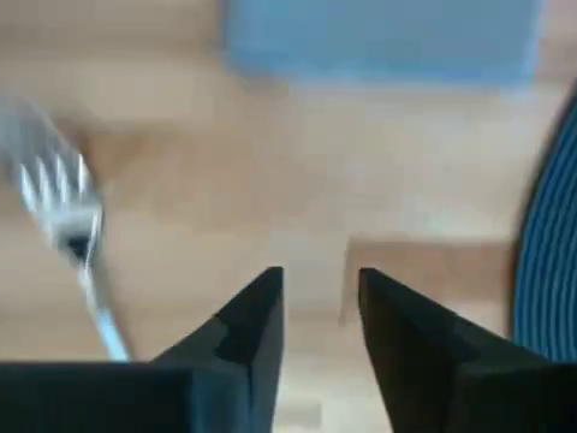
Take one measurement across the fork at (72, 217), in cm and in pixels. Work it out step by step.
True span ≈ 2.7 cm
Opposite edges: (45, 235), (101, 200)
Apparent span = √((101 − 45)² + (235 − 200)²) = 66 px
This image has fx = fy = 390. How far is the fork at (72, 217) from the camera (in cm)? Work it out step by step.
Distance = focal length × true span ÷ apparent span = 390 × 2.7 ÷ 66 = 16.0 cm
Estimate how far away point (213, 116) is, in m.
0.155
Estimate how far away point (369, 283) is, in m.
0.096
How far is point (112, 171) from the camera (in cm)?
15.4
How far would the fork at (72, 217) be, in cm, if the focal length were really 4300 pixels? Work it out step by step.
Distance = focal length × true span ÷ apparent span = 4300 × 2.7 ÷ 66 = 175.9 cm
